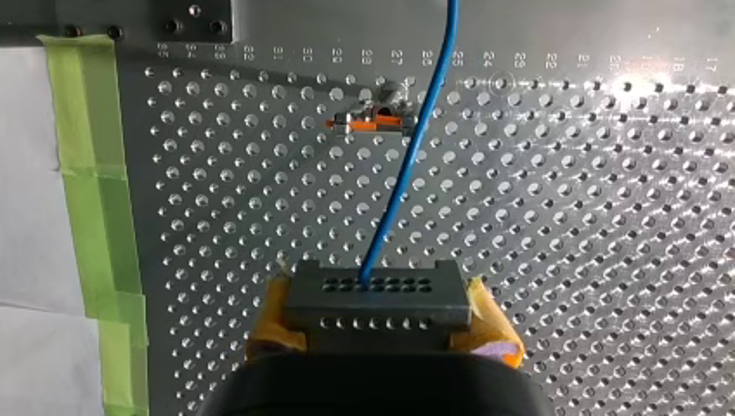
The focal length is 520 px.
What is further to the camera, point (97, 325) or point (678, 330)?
point (97, 325)

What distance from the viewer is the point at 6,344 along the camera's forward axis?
1.462 feet

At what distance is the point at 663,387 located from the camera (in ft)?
1.324

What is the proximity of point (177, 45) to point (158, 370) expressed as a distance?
0.850 feet

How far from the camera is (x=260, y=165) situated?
376 millimetres

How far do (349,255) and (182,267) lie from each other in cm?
13.1

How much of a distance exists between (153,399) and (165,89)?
10.19 inches

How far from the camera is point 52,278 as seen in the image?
1.371 ft

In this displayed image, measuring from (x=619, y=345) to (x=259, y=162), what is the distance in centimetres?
30.3

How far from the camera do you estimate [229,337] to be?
1.379ft

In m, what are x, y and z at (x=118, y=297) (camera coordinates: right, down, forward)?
(-0.200, 0.059, 0.418)

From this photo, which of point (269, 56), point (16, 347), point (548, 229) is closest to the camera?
point (269, 56)

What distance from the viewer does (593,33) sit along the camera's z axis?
0.333 m

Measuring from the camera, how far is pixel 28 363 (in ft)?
1.475

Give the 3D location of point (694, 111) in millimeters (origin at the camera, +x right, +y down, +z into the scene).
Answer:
(212, -72, 342)

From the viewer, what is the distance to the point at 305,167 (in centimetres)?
37.3

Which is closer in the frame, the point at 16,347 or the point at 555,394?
the point at 555,394

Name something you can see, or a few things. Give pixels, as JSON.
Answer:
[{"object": "connector", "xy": [377, 288]}]
